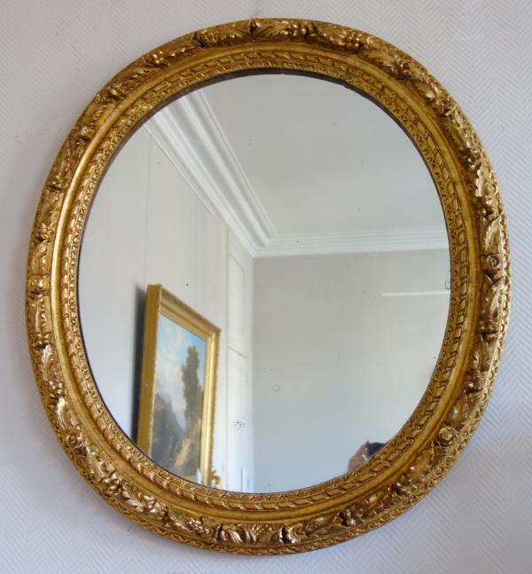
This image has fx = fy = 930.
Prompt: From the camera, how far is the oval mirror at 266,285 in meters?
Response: 1.4

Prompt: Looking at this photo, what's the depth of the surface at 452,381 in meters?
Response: 1.3

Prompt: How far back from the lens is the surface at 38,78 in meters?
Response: 1.6

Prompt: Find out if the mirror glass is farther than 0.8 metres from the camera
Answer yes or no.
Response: Yes.

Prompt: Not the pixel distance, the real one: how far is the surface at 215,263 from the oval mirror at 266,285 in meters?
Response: 0.1

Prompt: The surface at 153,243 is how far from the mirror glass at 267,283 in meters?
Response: 0.2

